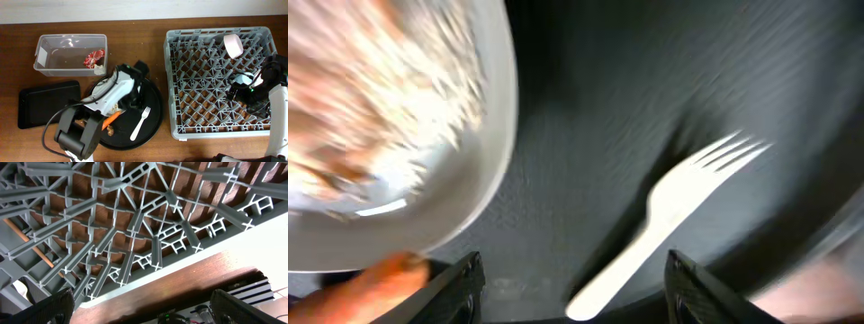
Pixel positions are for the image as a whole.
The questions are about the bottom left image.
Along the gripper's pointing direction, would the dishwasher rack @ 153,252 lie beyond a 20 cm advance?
no
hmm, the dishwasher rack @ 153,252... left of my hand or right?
right
